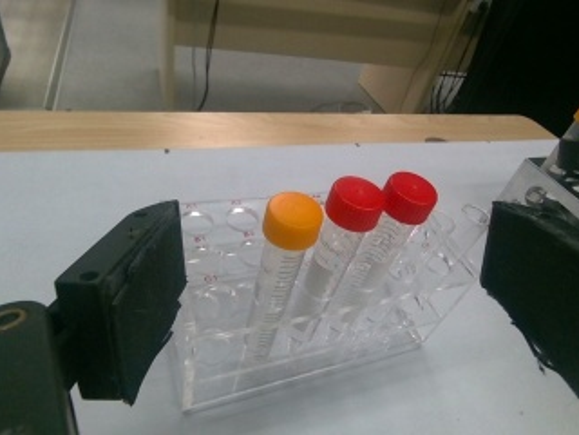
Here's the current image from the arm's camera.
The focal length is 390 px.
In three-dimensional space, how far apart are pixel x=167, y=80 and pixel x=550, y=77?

around 1.336m

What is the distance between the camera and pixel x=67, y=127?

around 0.381m

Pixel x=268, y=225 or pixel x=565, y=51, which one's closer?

pixel x=268, y=225

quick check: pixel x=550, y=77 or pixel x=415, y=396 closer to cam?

pixel x=415, y=396

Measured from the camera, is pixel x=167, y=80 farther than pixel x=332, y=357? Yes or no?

yes

